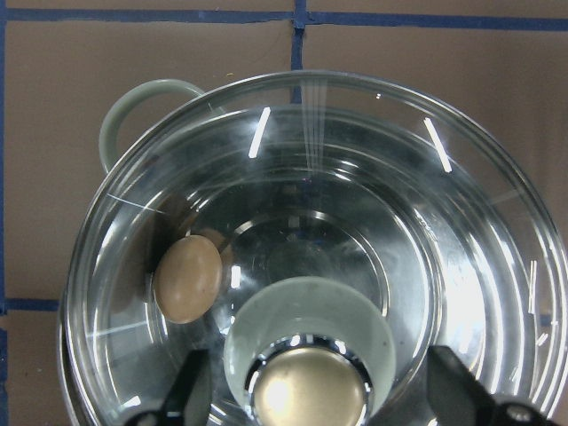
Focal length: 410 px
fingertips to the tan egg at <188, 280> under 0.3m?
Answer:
Yes.
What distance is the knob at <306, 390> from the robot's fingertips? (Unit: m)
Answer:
About 0.011m.
